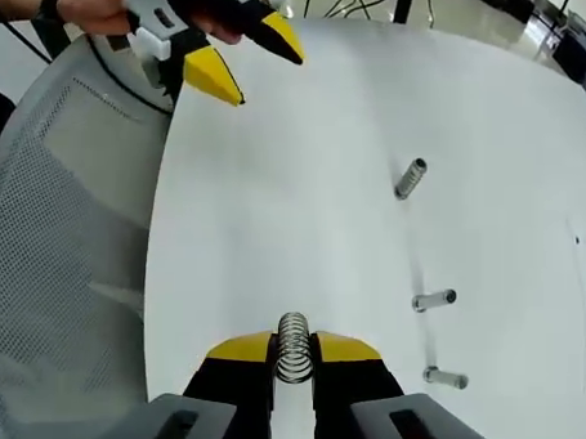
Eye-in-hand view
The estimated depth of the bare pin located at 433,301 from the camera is 7.7 in.
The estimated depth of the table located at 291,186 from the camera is 11.0 in.
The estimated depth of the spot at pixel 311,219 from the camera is 10.4 in.
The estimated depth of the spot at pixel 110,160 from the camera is 11.1 in.
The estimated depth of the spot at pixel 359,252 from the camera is 9.9 in.
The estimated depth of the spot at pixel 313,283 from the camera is 9.5 in.
